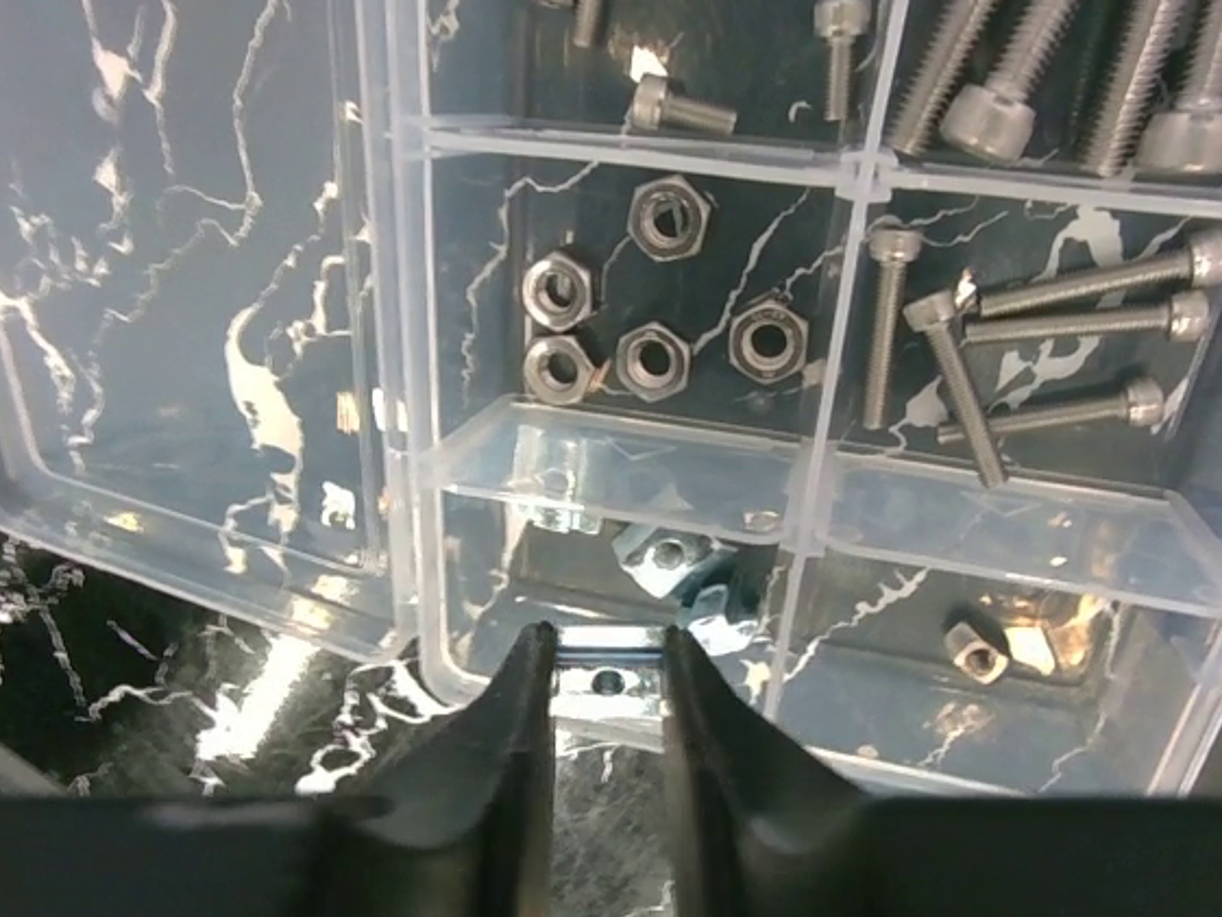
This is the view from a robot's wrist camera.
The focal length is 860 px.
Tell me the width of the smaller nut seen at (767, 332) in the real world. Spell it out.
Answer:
Thirteen millimetres.
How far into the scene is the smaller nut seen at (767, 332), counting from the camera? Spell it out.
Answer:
One hundred fifty-four millimetres.
